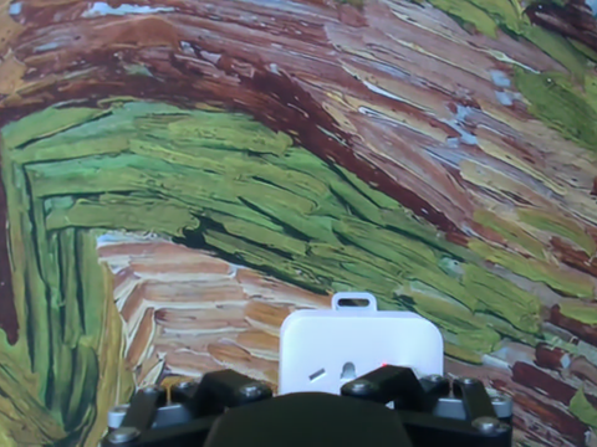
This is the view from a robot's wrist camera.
From the viewpoint of this photo, pixel 381,157 is 28.1 centimetres away.
The z-distance from the camera to pixel 582,194 is 28.9 centimetres.
The camera sees pixel 422,121 at a depth of 28.3 centimetres.
The camera is separated from pixel 314,193 by 27.8 centimetres.
From the look of it, pixel 457,68 is 28.6 centimetres from the camera.
